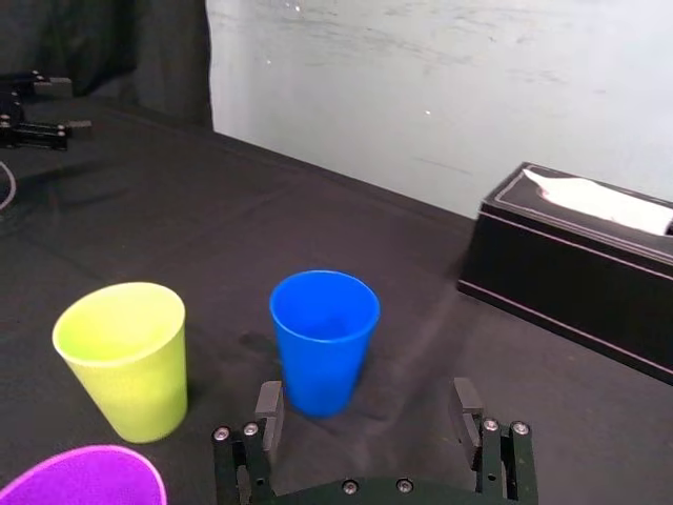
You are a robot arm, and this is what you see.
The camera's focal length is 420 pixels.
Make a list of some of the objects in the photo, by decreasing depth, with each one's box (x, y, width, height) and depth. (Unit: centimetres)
1. black tissue box: [457, 163, 216, 221]; 31.3 cm
2. blue plastic cup: [270, 270, 111, 147]; 28.8 cm
3. yellow-green plastic cup: [53, 282, 134, 161]; 25.4 cm
4. purple plastic cup: [0, 445, 167, 60]; 16.8 cm

